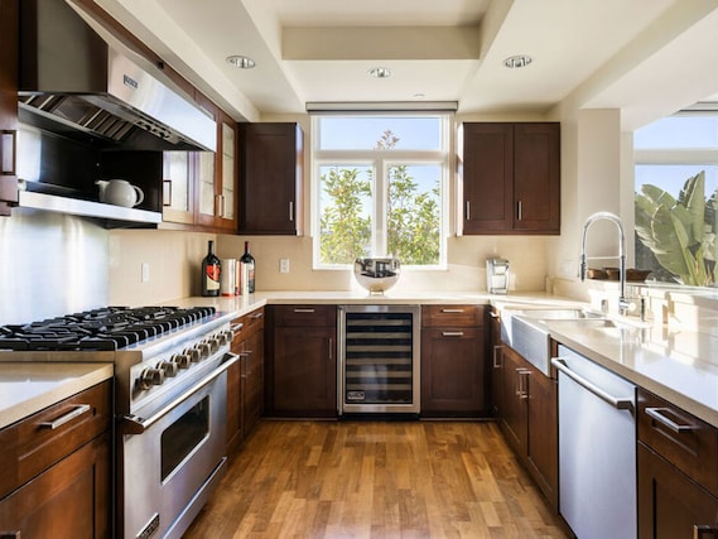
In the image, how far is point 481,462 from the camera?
2611 millimetres

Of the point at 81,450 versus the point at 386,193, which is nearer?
the point at 81,450

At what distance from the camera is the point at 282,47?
9.45ft

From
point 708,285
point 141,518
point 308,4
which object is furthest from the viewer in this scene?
point 708,285

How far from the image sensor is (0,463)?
1.01 m

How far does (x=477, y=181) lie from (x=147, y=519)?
296cm

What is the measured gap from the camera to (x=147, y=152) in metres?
2.34

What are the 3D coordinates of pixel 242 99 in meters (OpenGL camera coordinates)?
(-0.85, 1.25, -3.37)

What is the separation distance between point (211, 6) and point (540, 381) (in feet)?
7.80

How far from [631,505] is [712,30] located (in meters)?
2.01

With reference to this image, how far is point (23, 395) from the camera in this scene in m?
1.10

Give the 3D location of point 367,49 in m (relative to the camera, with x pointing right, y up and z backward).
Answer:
(0.06, 1.40, -2.89)

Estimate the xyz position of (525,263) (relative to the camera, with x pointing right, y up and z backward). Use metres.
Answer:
(1.42, 0.05, -3.82)

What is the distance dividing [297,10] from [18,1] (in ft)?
5.41

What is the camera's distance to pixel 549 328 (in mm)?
2117

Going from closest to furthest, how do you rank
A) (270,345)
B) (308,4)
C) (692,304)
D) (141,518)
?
(141,518) → (692,304) → (308,4) → (270,345)

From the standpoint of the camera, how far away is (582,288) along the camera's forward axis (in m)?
3.12

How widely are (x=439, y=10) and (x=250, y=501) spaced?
2907 millimetres

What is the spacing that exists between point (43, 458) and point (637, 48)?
303cm

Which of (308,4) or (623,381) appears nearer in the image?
(623,381)

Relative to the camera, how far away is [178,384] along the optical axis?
70.8 inches

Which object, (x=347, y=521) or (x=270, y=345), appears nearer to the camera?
(x=347, y=521)

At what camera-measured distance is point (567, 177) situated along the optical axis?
3.34 m
